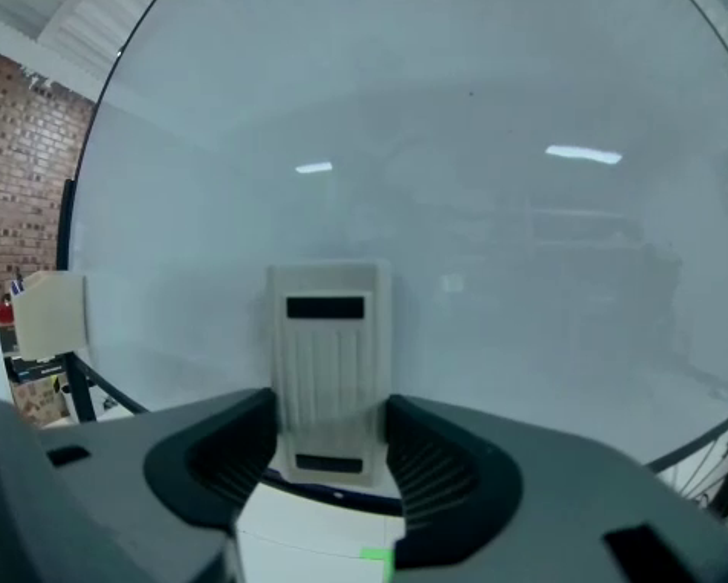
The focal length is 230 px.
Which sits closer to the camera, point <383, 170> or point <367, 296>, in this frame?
point <367, 296>

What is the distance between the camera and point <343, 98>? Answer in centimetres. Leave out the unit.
13.1

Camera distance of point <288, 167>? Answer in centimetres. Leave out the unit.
14.3

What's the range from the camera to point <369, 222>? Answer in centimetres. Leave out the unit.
13.3

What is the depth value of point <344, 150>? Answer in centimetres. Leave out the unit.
13.4

